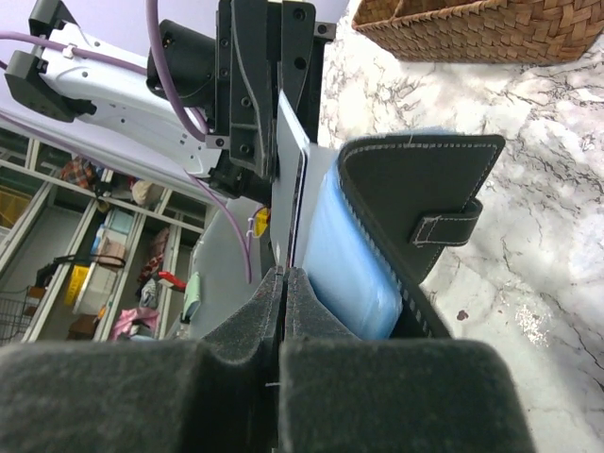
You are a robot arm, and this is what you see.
Prompt: Next: depth of point x=167, y=269 minus depth of point x=92, y=56.
[a] 91.3 inches [b] 178.0 inches
Response: [a]

Prompt: camera to point x=493, y=24 distance pls
[a] 2.4 inches [b] 10.3 inches [c] 5.0 inches
Response: [b]

Prompt: Find the distance between point x=394, y=125 and the camera.
[a] 37.1 inches [b] 3.6 inches [c] 17.1 inches [d] 7.9 inches
Response: [c]

Prompt: Work out how far point x=411, y=56 is from the camera's viewpoint.
[a] 32.5 inches [b] 64.3 inches [c] 16.4 inches
Response: [c]

Prompt: At what distance from the camera does point x=403, y=288 appear?
[a] 3.7 inches [b] 5.7 inches [c] 8.8 inches
Response: [a]

